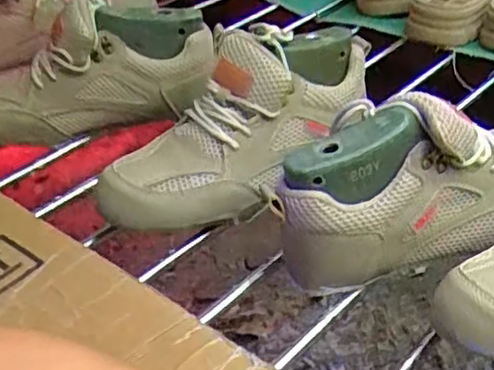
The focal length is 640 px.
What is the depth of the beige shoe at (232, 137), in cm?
54.9
